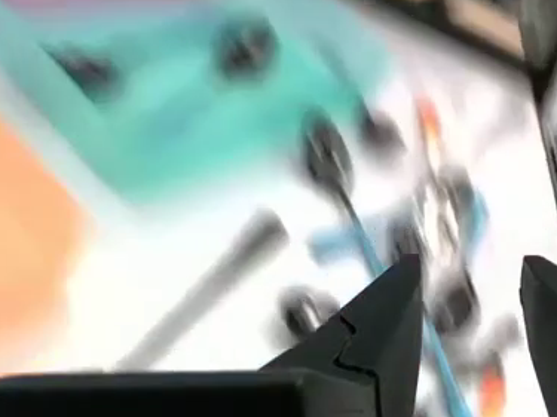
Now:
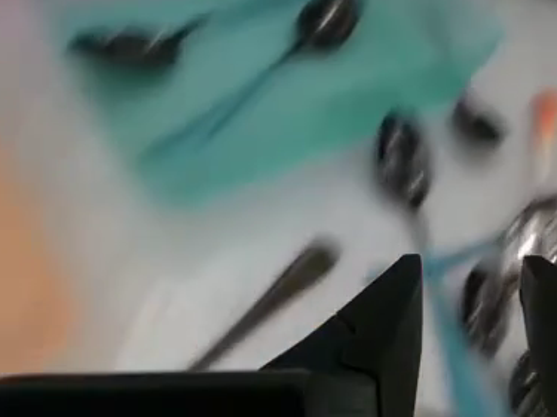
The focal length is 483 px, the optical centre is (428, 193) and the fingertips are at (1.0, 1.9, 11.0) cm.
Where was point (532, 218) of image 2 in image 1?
[433, 200]
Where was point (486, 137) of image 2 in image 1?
[387, 137]
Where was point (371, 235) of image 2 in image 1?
[305, 209]
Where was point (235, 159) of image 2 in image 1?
[184, 154]
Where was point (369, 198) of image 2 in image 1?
[299, 182]
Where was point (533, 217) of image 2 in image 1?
[434, 199]
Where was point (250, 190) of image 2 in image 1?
[199, 179]
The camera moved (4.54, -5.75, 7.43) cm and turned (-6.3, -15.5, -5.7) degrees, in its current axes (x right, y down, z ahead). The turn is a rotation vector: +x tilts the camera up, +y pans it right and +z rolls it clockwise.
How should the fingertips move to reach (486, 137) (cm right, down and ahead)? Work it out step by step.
Same point in image 1: (387, 137)
Lens distortion: small
With the camera's turn undone = (387, 137) rotated by (6.3, 15.5, 5.7) degrees = (528, 83)
Parallax in y = 83 - 137 = -54 px
Pixels from centre = 83 - 193 = -110 px
Depth = (focal length * move down - pixels from centre * move ahead) / parallax = (483 * (-5.75) - (-110) * 7.43) / (-54) = (-2777.25 - (-817.3)) / (-54) = -1959.95 / (-54) = 36.3 cm
Right of the camera = (x - centre x) * depth / focal length = (486 - 428) * 36.3 / 483 = 4.4 cm
Down from the camera = (y - centre y) * depth / focal length = (137 - 193) * 36.3 / 483 = -4.2 cm
From the fingertips = (right, down, depth) - fingertips = (4.4, -4.2, 36.3) - (1.0, 1.9, 11.0) = (3.4, -6.1, 25.3) cm
Between the fingers? no
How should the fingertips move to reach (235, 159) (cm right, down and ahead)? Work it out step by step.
Same point in image 1: (184, 154)
Lens distortion: small
With the camera's turn undone = (184, 154) rotated by (6.3, 15.5, 5.7) degrees = (336, 89)
Parallax in x = 336 - 235 = 101 px
Pixels from centre = 336 - 428 = -92 px
Depth = (focal length * move right - pixels from centre * move ahead) / parallax = (483 * 4.54 - (-92) * 7.43) / 101 = (2192.82 - (-683.56)) / 101 = 2876.38 / 101 = 28.5 cm
Right of the camera = (x - centre x) * depth / focal length = (235 - 428) * 28.5 / 483 = -11.4 cm
Down from the camera = (y - centre y) * depth / focal length = (159 - 193) * 28.5 / 483 = -2.0 cm
From the fingertips = (right, down, depth) - fingertips = (-11.4, -2.0, 28.5) - (1.0, 1.9, 11.0) = (-12.4, -3.9, 17.5) cm
Between the fingers? no
